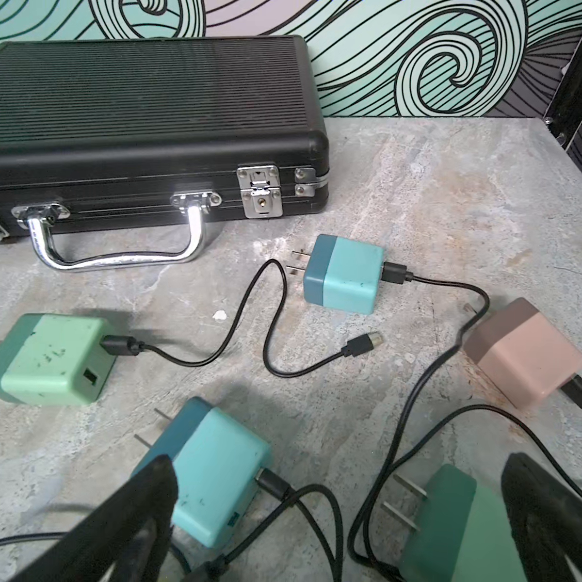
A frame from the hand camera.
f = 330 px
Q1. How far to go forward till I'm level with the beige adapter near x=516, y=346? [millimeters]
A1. Roughly 83 mm.

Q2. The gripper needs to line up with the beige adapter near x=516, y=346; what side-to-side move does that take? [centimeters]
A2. Probably 9.8 cm to the right.

